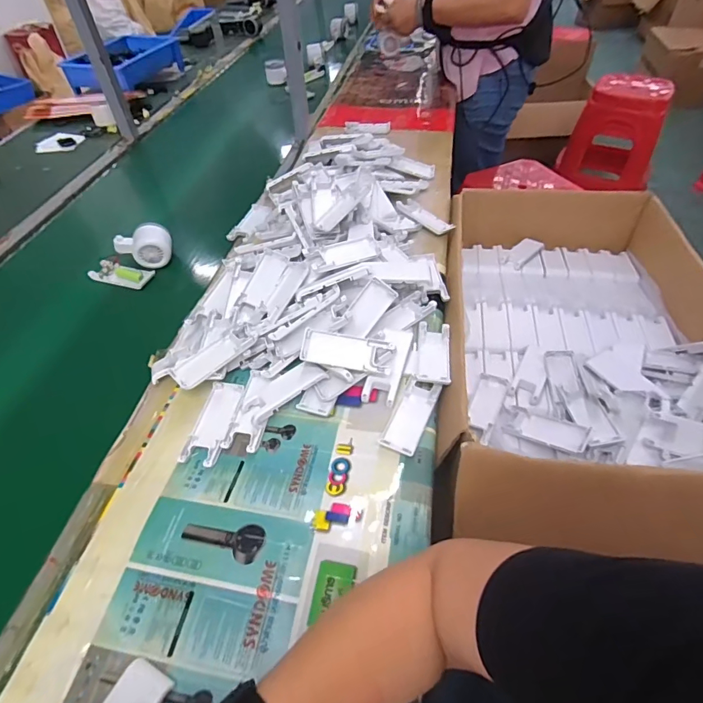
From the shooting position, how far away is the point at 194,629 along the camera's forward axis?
367mm

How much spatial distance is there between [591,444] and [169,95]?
1383mm

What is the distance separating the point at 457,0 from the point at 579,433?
39.75 inches

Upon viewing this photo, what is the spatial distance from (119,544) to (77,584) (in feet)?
0.141

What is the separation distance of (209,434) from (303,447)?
0.106m

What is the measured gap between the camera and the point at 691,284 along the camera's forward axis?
0.614 meters

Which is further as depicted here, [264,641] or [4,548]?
[4,548]

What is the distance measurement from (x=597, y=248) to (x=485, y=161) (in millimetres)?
658

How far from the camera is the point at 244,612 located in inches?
14.67

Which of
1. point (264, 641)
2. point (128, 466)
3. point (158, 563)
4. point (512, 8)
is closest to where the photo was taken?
point (264, 641)

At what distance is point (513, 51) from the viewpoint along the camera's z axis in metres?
1.073

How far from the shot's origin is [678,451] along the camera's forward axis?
45.7 cm

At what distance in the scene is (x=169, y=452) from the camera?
18.54 inches

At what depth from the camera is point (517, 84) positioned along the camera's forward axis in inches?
45.03

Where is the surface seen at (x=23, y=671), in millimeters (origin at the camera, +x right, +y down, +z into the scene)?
(-262, 256, 346)

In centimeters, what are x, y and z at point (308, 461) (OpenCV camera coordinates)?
(-4.6, 11.7, 46.3)

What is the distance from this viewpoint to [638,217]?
29.96 inches

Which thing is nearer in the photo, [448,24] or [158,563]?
[158,563]

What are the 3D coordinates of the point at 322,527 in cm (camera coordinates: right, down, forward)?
(-2.8, 16.8, 41.3)

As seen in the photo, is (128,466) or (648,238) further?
(648,238)

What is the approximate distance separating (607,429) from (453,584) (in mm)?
308

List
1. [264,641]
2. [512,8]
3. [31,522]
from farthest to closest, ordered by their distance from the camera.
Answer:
1. [512,8]
2. [31,522]
3. [264,641]

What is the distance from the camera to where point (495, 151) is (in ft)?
4.388
